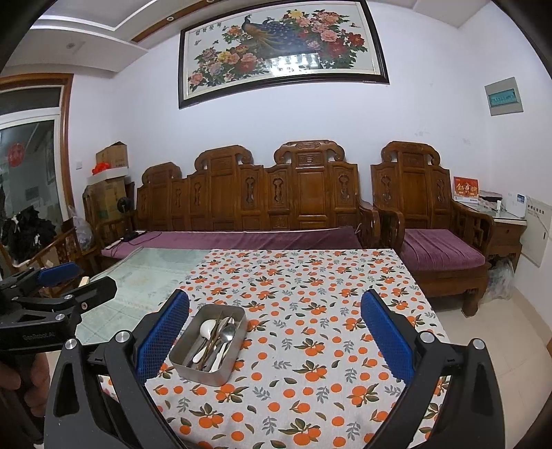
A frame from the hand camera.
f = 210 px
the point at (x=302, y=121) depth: 143.1 cm
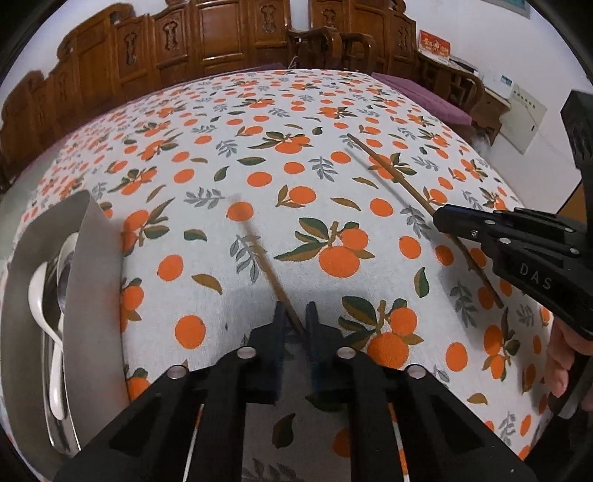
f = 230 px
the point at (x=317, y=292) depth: 13.7 cm
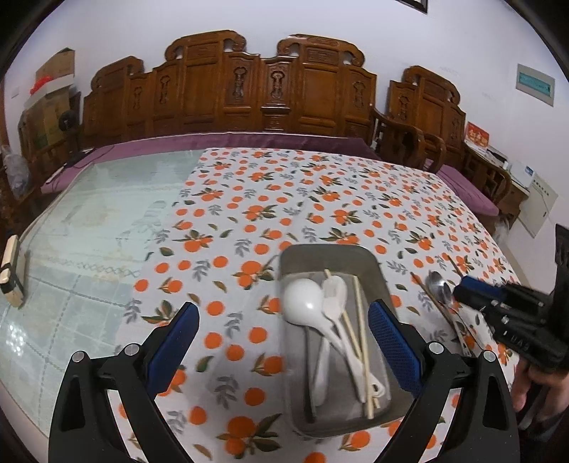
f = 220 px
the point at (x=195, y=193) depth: 42.2 cm
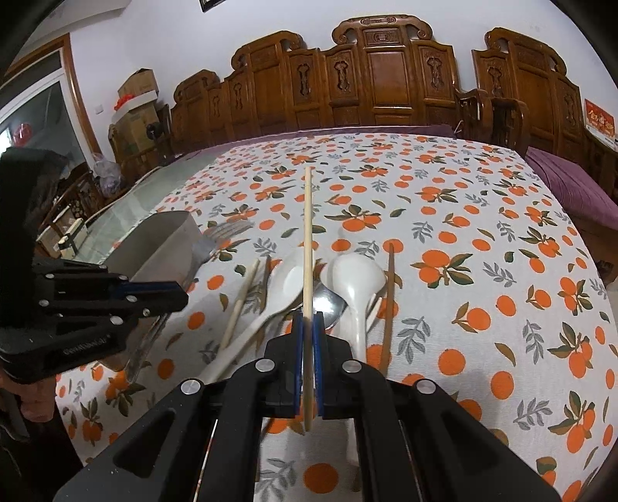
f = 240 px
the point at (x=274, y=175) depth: 42.3 cm
